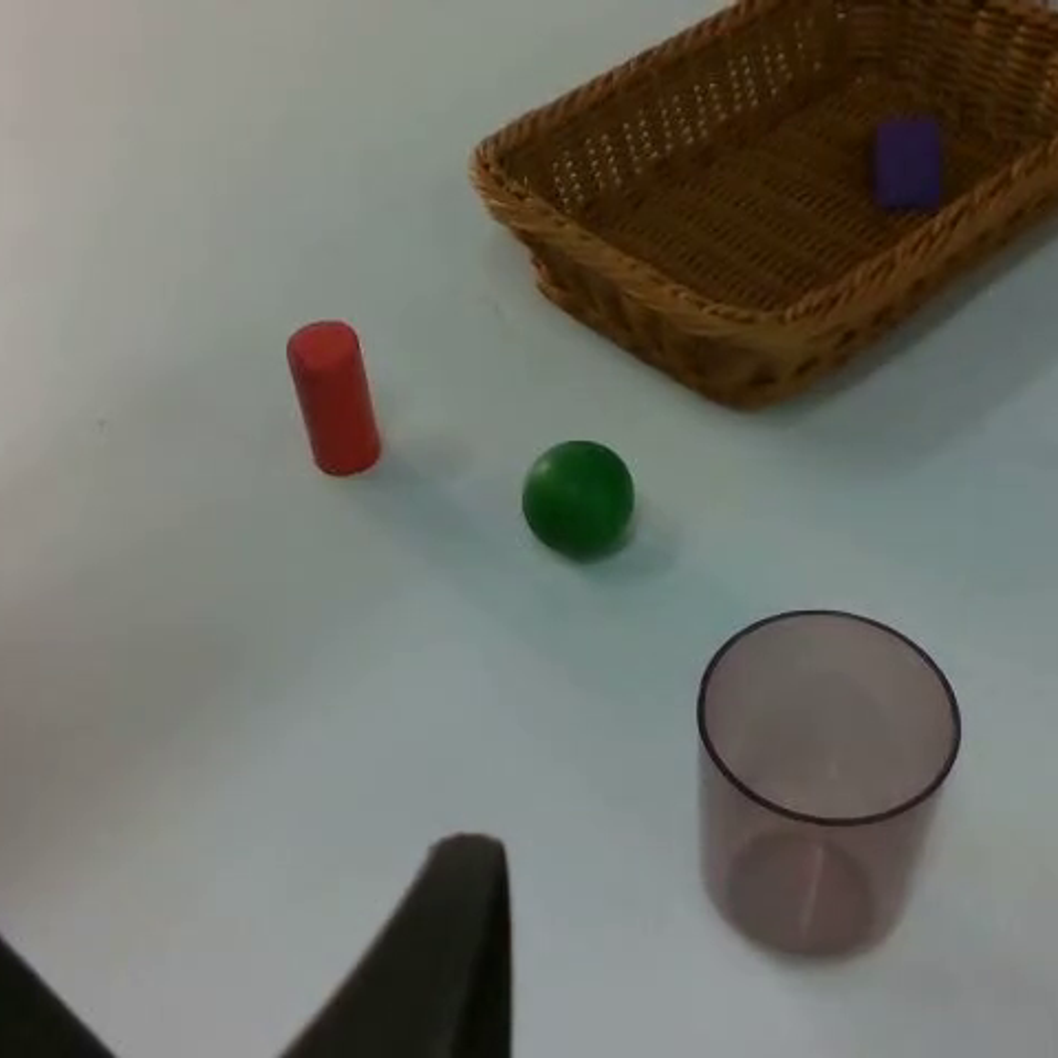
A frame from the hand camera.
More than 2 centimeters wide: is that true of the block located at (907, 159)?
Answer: Yes
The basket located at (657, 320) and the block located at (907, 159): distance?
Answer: Around 18.5 centimeters
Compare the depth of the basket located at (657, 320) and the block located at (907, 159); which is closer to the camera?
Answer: The basket
